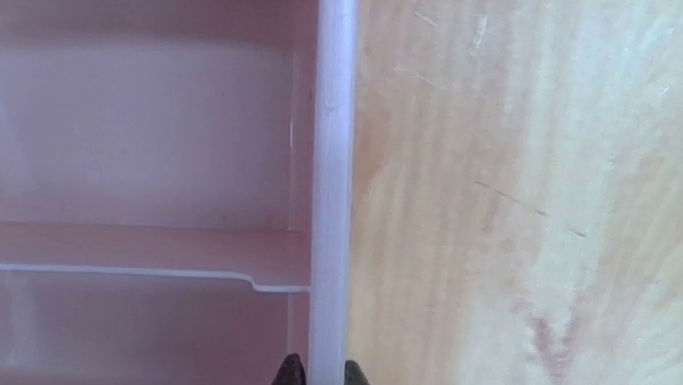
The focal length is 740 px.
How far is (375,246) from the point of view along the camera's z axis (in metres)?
0.194

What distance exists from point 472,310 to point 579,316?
0.029 metres

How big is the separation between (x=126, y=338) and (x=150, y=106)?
0.061 m

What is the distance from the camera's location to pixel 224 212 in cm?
19.2

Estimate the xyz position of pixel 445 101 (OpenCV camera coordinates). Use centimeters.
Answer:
(2.6, -2.2, 19.2)

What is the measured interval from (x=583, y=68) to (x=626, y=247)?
0.155 feet

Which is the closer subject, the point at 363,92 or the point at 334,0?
the point at 334,0

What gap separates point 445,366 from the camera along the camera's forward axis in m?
0.196

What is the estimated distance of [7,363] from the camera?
0.194 m

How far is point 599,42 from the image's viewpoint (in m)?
0.191

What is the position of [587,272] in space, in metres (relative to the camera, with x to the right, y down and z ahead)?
(0.065, 0.021, 0.194)

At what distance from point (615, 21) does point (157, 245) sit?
0.409 ft

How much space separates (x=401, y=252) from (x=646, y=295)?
6.6cm

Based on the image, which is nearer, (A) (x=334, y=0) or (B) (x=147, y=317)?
(A) (x=334, y=0)

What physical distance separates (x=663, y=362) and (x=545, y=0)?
100 mm

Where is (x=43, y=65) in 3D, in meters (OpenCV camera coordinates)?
(-0.075, -0.031, 0.189)

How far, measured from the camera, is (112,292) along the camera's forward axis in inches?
7.61

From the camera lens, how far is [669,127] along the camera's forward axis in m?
0.192

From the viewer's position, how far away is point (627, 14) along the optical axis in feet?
0.626

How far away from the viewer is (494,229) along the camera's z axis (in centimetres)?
19.4
